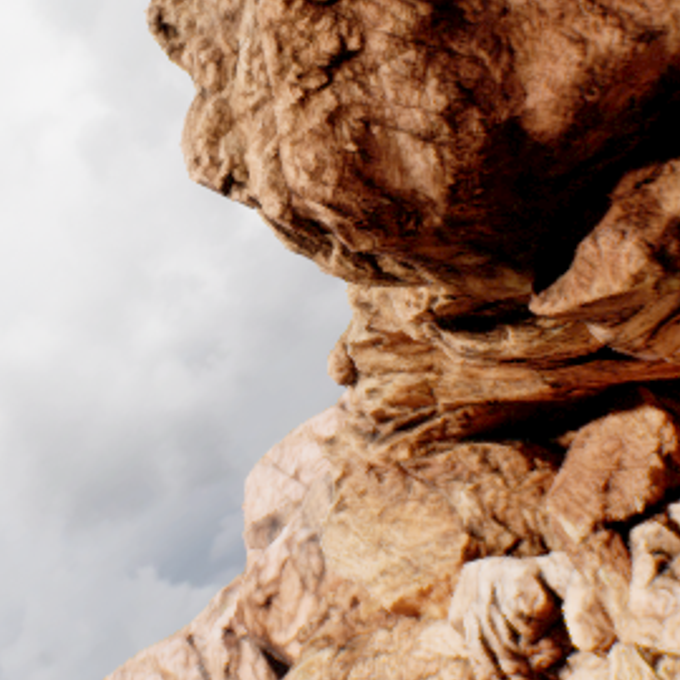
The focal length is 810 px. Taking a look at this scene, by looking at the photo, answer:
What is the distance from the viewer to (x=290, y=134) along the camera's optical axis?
20402 millimetres

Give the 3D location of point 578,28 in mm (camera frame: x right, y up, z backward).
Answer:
(4733, 6423, -17136)

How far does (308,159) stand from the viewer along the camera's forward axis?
20202 mm

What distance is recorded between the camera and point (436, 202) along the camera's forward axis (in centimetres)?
1978

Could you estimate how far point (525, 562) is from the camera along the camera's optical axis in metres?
61.7

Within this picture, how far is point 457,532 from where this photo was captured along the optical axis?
225 ft

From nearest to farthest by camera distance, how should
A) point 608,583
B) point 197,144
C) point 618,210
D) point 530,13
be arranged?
point 530,13
point 618,210
point 197,144
point 608,583

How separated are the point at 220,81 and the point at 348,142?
657cm

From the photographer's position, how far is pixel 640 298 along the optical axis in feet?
65.9

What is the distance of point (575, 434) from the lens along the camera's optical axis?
63.7m

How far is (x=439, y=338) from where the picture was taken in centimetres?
5004

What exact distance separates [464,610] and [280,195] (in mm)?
48651

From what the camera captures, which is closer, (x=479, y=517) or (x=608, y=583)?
(x=608, y=583)

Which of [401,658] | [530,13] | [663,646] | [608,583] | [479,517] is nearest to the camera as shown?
[530,13]

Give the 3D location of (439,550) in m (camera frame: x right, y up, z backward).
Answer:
(6.96, -15.86, -70.18)

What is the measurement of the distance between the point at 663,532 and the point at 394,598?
2878cm

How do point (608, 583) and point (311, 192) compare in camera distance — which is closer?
point (311, 192)

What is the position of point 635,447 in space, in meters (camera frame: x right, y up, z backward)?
(16.86, -5.75, -55.13)

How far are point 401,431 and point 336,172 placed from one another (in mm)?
47323

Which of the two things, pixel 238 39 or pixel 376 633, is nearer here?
pixel 238 39

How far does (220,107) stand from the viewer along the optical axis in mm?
24045

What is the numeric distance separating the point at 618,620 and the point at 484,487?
15.5m

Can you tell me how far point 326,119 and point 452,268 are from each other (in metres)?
6.03
